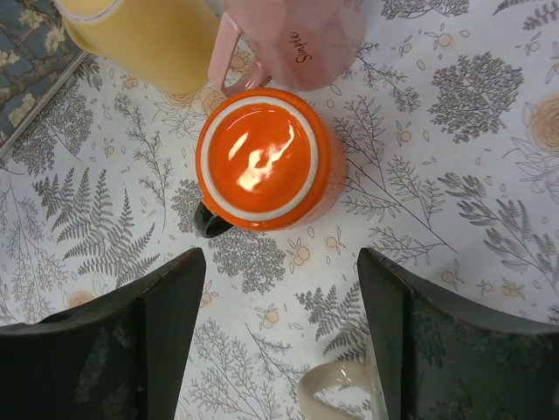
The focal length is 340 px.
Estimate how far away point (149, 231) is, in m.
0.310
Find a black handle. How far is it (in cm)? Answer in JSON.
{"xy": [210, 225], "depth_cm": 25.5}
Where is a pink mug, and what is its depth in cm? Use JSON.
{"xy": [303, 41], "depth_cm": 19.5}
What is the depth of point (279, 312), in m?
0.282
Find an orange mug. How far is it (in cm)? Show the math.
Pixel: (272, 164)
Edge pixels: (258, 88), (274, 229)
Size in the image = sqrt((274 - 258)^2 + (229 - 88)^2) = 142 px
Actual size: about 7.9 cm
Distance from the camera = focal length * actual size / size in the image = 340 * 7.9 / 142 = 18.9 cm
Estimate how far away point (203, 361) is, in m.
0.302
